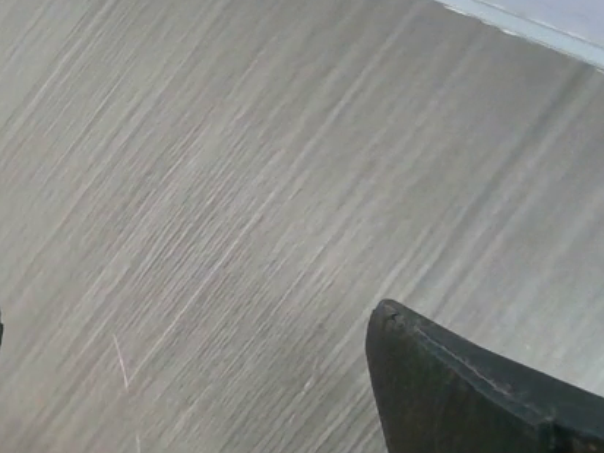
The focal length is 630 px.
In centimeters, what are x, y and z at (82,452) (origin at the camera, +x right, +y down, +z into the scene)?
(-10.8, 11.2, 29.8)

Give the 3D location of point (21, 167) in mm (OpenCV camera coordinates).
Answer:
(-172, -37, 367)

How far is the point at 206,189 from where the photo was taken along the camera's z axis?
0.33 meters

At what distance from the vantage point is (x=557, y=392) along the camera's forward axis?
3.78 inches

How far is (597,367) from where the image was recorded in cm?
25.7

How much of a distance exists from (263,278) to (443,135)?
105 mm

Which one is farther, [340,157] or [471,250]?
[340,157]

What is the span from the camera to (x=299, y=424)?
277 mm

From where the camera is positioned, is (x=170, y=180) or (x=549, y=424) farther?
(x=170, y=180)

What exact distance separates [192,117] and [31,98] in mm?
120

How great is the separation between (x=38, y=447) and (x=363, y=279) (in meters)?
0.18

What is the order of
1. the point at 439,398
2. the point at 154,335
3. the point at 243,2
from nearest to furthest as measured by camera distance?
1. the point at 439,398
2. the point at 154,335
3. the point at 243,2

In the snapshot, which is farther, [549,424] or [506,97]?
[506,97]

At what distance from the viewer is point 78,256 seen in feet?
1.10

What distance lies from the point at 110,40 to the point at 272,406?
0.24m

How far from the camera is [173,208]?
1.075 feet

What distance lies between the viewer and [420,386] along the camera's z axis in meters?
0.12

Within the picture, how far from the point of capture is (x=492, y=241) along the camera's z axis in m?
0.28

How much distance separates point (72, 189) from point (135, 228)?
0.174 feet

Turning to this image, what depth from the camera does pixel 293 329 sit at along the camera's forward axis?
291 millimetres

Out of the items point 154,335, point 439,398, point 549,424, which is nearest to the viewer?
point 549,424

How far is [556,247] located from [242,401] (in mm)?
147

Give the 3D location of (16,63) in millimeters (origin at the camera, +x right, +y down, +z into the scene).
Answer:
(-189, -109, 397)
